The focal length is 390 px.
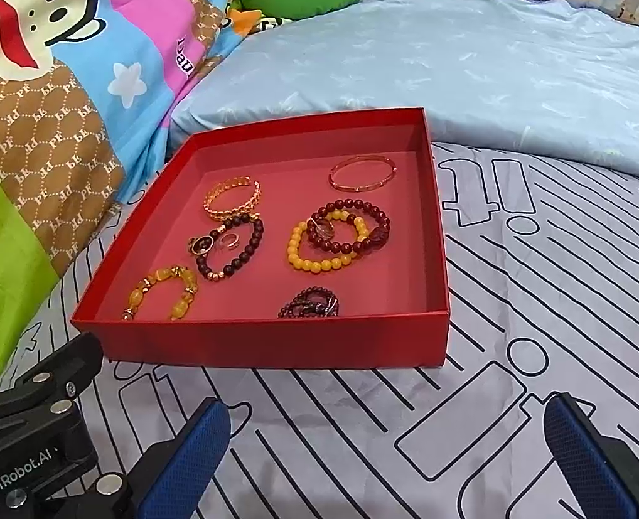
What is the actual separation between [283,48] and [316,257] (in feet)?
1.66

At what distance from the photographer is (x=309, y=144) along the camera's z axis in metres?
0.38

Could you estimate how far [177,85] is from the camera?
0.51 m

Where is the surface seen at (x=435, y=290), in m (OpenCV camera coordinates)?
(0.066, 0.017, 0.213)

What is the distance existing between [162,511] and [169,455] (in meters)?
0.01

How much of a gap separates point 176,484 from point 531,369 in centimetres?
19.3

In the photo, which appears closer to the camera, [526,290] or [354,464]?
[354,464]

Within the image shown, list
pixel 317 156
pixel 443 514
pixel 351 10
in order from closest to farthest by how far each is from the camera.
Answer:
pixel 443 514, pixel 317 156, pixel 351 10

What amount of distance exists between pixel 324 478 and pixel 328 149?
299 mm

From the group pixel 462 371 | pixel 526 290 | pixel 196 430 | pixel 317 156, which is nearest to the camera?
pixel 196 430

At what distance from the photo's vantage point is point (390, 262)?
0.878 feet

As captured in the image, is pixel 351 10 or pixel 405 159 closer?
pixel 405 159

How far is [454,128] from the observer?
35.7cm

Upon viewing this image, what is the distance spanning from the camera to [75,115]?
0.36 metres

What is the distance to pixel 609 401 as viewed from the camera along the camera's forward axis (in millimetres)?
161

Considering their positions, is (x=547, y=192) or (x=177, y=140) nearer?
(x=547, y=192)

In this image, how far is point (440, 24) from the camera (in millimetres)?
633

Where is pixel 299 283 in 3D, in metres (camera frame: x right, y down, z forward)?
(-0.014, 0.017, 0.269)

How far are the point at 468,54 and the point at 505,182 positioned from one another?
0.30 metres

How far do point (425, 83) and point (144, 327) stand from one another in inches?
15.34

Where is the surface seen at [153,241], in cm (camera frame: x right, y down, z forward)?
(-14.9, -1.8, 32.6)

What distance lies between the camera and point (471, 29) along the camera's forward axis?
23.61 inches

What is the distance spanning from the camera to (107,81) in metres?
0.39
